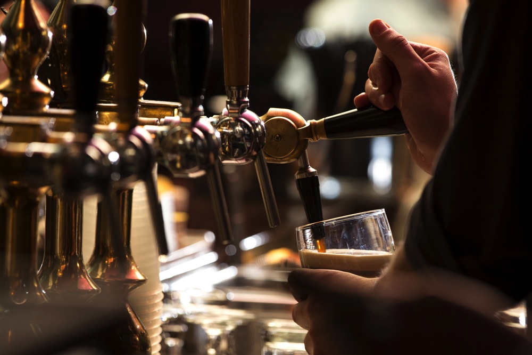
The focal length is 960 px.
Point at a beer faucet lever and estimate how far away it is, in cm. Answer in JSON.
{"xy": [192, 122], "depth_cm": 79.2}
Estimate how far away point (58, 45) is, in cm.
87.6
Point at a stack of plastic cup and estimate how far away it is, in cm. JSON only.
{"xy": [148, 267], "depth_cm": 99.8}
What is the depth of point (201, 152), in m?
0.778
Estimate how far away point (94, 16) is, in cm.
73.5
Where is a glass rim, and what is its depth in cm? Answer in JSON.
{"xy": [341, 219], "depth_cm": 97.3}
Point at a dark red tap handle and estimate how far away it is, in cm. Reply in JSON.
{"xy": [191, 54], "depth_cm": 78.5}
